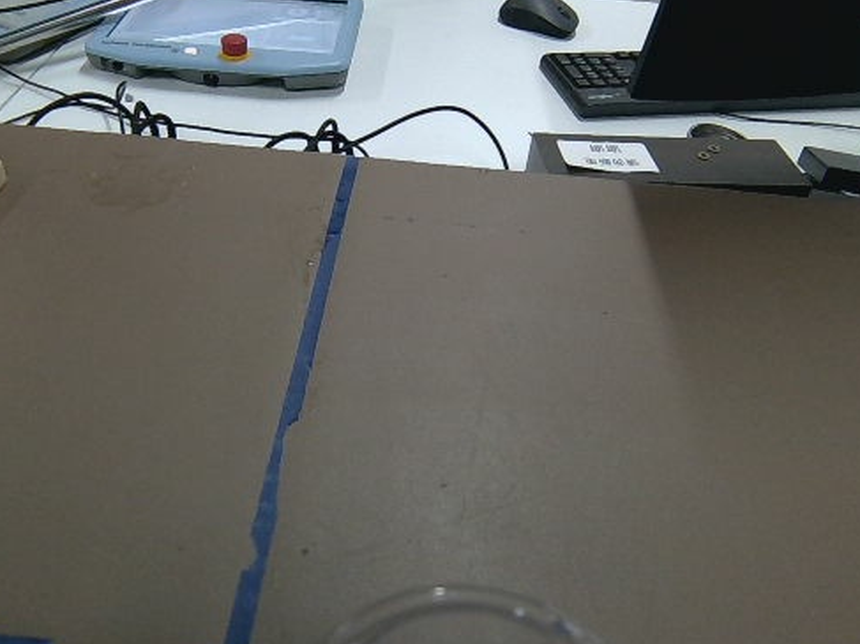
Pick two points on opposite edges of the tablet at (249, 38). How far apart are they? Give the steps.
True size: about 29.8 cm
Opposite edges: (94, 31), (354, 43)
Size in pixels = sqrt((354 - 94)^2 + (43 - 31)^2) = 260 px
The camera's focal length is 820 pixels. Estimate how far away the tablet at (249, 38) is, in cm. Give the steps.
Depth = focal length * true size / size in pixels = 820 * 29.8 / 260 = 94.0 cm
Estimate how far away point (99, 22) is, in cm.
99.7
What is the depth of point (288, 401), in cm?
42.8
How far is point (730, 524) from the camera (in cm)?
38.5
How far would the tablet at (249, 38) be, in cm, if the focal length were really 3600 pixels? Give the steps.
Depth = focal length * true size / size in pixels = 3600 * 29.8 / 260 = 412.6 cm
